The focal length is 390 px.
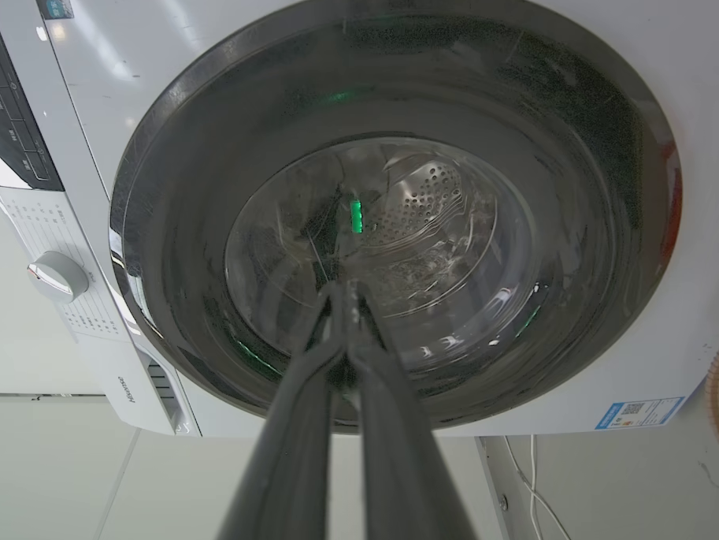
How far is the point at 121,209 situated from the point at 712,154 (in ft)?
1.693

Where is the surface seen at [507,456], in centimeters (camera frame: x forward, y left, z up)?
(128.0, -47.4, -60.1)

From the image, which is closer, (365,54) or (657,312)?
(365,54)

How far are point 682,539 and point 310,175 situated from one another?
2.606 ft

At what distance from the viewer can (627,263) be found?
348mm

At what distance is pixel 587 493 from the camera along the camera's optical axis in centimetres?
87.5

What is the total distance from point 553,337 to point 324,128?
0.307 metres

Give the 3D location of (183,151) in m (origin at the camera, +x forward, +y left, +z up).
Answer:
(0.278, 0.129, 0.086)

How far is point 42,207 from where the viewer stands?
1.233 feet

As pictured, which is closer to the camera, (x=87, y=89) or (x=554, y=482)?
(x=87, y=89)

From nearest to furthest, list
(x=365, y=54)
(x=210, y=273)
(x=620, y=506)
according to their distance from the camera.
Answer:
1. (x=365, y=54)
2. (x=210, y=273)
3. (x=620, y=506)

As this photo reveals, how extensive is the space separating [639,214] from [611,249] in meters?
0.034

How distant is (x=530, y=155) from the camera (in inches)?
11.73

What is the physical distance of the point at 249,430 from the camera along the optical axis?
1.743ft

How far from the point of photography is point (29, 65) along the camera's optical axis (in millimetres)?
300

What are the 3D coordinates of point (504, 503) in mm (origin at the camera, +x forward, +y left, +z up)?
(1306, -476, -770)

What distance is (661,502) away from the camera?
0.660 metres

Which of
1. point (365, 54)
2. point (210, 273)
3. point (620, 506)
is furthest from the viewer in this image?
point (620, 506)

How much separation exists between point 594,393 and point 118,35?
653mm

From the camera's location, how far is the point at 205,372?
1.401ft

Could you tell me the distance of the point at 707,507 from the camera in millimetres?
567

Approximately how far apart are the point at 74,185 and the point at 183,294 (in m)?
0.147

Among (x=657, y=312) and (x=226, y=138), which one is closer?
(x=226, y=138)
